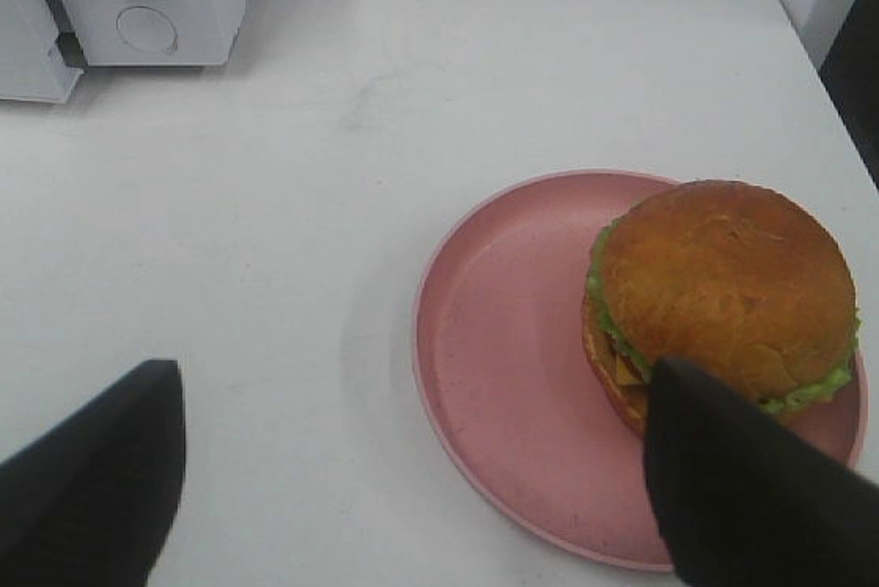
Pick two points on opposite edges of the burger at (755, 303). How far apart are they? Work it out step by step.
True size: about 10.8 cm
Endpoints: (583, 312), (854, 298)
Size in pixels = sqrt((854 - 583)^2 + (312 - 298)^2) = 271 px
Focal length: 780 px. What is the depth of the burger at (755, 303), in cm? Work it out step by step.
Depth = focal length * true size / size in pixels = 780 * 10.8 / 271 = 31.1 cm
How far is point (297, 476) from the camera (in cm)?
35.6
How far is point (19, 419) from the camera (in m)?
0.376
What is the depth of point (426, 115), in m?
0.507
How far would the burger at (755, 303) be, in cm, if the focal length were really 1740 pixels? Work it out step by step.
Depth = focal length * true size / size in pixels = 1740 * 10.8 / 271 = 69.3 cm
